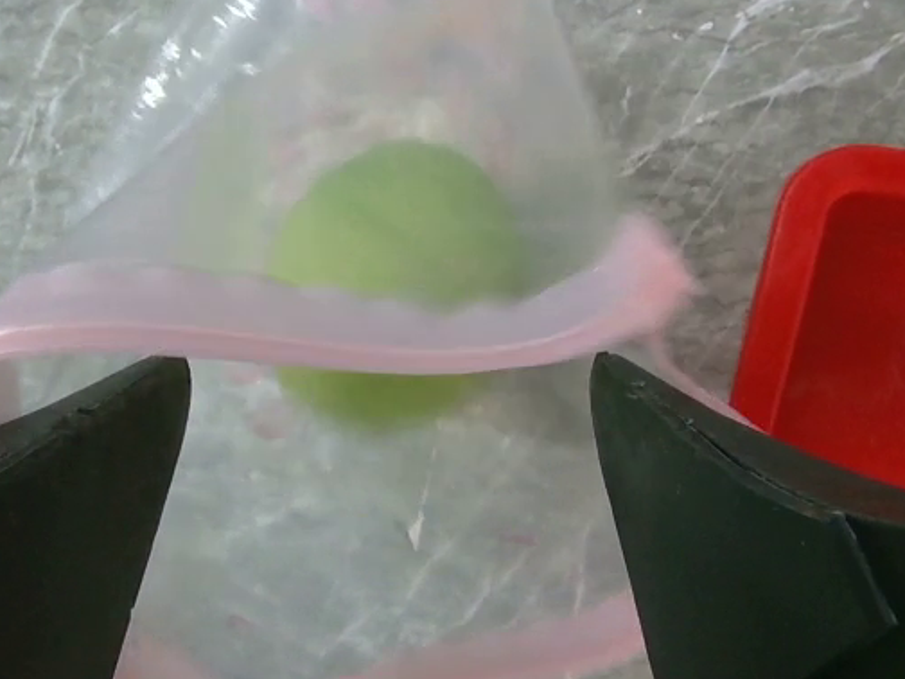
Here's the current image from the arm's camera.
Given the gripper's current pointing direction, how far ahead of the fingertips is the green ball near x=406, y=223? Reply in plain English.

14.9 cm along the approach axis.

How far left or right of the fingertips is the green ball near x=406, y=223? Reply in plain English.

It's 0.2 cm right.

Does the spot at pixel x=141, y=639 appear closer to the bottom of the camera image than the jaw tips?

Yes.

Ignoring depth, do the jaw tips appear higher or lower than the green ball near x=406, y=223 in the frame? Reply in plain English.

The jaw tips are lower in the frame.

